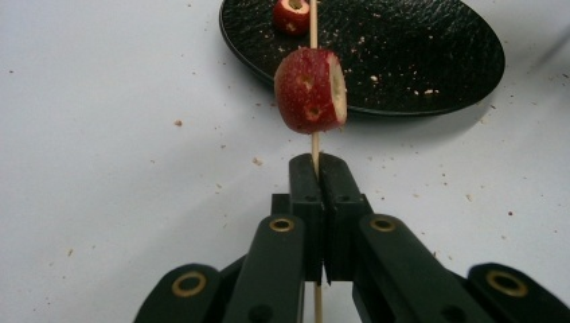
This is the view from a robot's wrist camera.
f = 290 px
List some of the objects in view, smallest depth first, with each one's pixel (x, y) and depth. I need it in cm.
1. red fruit piece: [309, 85], 9.6 cm
2. black plate: [398, 57], 21.6 cm

